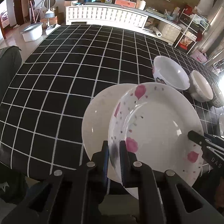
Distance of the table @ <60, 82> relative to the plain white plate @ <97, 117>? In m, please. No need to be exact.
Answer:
Around 0.13 meters
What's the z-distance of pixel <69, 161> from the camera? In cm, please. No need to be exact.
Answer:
Around 16 centimeters
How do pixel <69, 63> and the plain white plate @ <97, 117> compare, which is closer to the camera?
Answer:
The plain white plate @ <97, 117>
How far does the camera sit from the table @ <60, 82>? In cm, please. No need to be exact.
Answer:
Around 22 centimeters
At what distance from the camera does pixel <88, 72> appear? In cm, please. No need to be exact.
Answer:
Around 24 centimeters
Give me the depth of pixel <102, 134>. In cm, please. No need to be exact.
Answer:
Around 16 centimeters
